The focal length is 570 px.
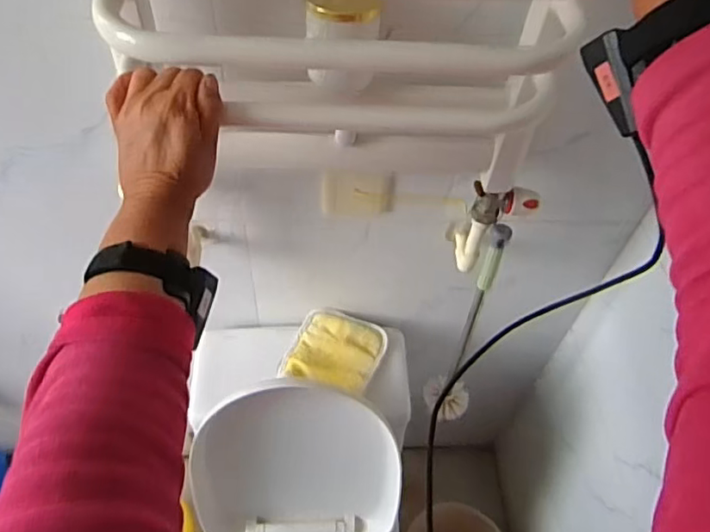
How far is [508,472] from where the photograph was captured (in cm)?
147.4

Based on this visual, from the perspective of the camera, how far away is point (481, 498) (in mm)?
1529

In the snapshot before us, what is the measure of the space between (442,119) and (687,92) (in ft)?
1.052

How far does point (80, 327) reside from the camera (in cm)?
37.4

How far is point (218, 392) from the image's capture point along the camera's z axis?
1000 millimetres

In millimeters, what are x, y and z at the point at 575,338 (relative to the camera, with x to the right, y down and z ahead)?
(409, 135, 1069)

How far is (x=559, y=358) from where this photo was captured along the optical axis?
45.24 inches

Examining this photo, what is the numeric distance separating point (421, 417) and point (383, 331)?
0.203 metres

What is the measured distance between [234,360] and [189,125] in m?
0.631

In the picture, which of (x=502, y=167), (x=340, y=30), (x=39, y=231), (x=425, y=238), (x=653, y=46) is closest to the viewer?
(x=653, y=46)

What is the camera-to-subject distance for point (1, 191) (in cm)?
75.7

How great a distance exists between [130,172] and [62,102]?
404 millimetres

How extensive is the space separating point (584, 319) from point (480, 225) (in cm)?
39.6

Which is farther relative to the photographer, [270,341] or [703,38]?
[270,341]

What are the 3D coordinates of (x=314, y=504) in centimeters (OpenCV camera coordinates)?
(-7.3, 43.3, 104.1)

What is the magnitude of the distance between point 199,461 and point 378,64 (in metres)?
0.671

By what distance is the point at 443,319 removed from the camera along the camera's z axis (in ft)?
3.437

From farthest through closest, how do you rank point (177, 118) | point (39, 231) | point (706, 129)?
point (39, 231)
point (177, 118)
point (706, 129)

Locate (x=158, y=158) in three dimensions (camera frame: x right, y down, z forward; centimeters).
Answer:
(-15.5, -8.5, 45.3)

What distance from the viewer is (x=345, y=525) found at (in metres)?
1.065

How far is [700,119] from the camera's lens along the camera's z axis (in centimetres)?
30.7

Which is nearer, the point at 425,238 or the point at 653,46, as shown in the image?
the point at 653,46

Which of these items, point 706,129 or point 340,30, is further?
point 340,30
